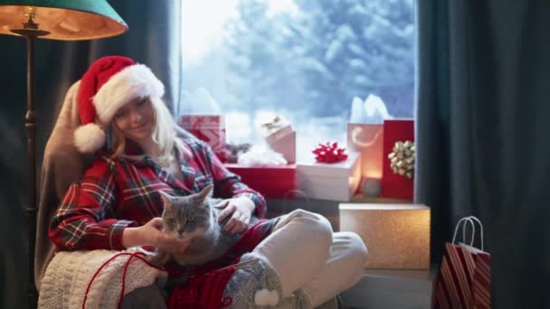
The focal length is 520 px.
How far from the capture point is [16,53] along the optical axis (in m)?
2.15

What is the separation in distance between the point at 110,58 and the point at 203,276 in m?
0.81

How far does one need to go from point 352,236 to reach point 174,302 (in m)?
0.64

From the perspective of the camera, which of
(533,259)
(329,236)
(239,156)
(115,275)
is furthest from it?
(239,156)

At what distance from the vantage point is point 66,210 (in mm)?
1544

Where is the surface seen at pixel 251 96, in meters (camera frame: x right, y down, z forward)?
(-0.11, -0.28, 2.46)

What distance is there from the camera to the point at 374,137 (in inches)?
86.4

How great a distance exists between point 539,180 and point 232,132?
4.32ft

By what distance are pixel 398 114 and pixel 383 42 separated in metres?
0.32

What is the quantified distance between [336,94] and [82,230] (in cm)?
131

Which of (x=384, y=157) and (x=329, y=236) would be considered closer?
(x=329, y=236)

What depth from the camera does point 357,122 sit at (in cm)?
222

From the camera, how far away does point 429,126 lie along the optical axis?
1930mm

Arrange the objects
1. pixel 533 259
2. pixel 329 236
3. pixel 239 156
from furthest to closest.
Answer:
pixel 239 156 > pixel 533 259 > pixel 329 236

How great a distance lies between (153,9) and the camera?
83.9 inches

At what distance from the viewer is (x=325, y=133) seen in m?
2.42

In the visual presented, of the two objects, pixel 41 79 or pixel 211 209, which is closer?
pixel 211 209

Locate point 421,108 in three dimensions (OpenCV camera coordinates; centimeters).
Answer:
(54, -17, 193)

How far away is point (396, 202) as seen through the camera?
2117 mm

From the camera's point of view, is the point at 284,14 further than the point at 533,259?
Yes

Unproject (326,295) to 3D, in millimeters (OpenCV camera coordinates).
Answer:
(160, 442, 1631)

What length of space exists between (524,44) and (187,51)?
4.67 feet

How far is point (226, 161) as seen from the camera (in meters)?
2.29
